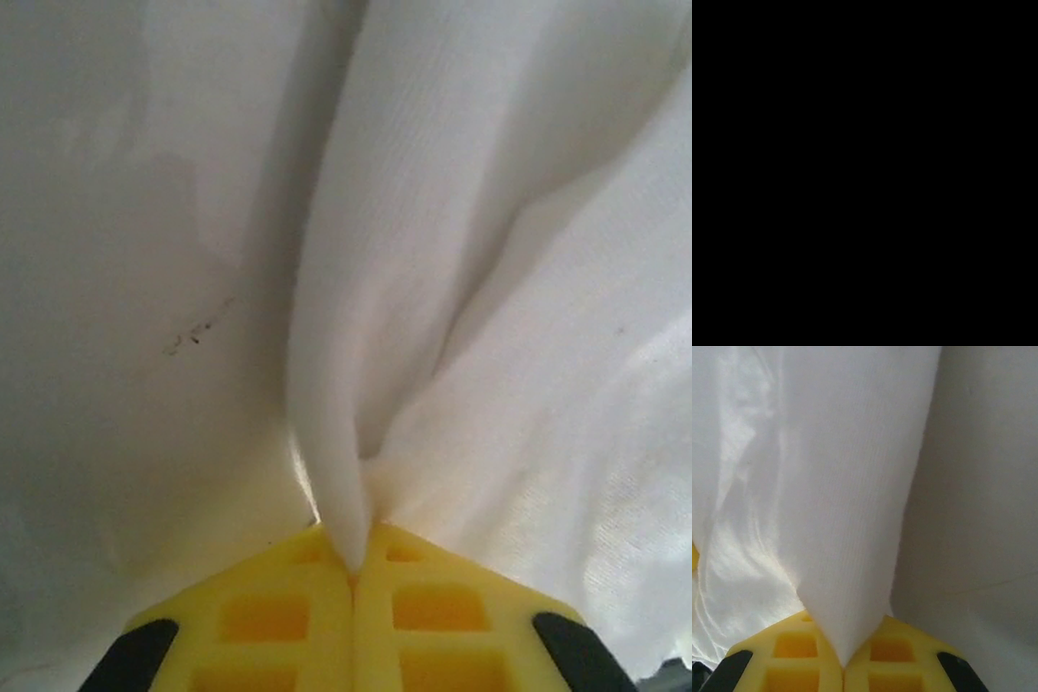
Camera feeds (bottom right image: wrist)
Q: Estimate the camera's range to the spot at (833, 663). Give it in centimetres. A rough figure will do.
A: 6 cm
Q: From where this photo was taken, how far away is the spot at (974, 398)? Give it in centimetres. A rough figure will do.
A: 10 cm
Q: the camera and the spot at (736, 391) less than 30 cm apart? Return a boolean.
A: True
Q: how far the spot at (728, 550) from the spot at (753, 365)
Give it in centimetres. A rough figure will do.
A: 10 cm
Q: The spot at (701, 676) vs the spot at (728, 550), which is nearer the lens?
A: The spot at (728, 550)
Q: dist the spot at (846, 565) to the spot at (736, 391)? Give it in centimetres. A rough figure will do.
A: 14 cm
